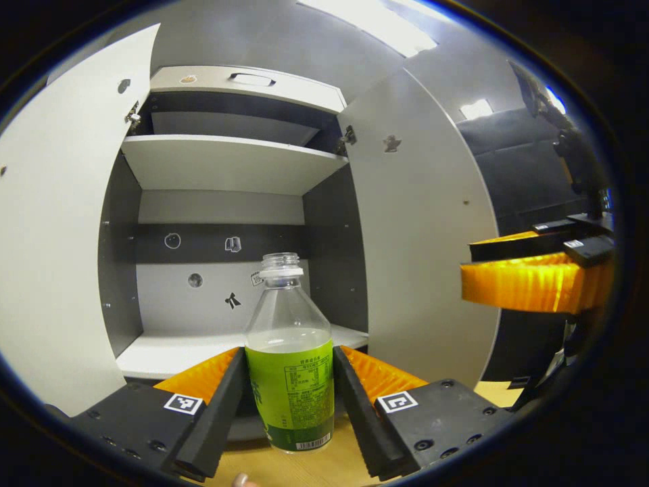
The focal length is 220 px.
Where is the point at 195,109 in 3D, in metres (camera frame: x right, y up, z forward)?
(-0.294, 0.381, 0.360)

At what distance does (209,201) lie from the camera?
21.00 inches

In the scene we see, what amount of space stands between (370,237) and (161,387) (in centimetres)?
40.9

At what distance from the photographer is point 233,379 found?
3.54 inches

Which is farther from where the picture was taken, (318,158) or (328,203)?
(328,203)

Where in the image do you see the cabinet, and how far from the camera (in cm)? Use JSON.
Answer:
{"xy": [225, 162], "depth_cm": 41.1}

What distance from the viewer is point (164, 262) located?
0.442m

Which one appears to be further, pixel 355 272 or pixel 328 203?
pixel 328 203

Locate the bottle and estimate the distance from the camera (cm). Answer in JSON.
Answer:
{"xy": [289, 365], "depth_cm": 10.1}

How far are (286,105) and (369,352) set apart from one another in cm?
67.5

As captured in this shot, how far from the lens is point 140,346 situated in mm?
275

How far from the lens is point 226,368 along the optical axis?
9.8cm

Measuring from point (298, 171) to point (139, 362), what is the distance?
23.18 inches

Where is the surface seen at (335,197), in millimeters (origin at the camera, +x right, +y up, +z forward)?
(30, 130, 534)

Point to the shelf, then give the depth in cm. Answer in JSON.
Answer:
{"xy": [167, 352], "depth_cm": 29.4}

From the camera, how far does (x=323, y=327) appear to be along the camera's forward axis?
12.3cm

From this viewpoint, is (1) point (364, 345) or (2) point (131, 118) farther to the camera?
(1) point (364, 345)

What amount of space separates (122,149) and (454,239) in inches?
23.34

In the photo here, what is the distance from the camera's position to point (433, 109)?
0.857 ft

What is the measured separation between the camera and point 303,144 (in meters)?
0.646
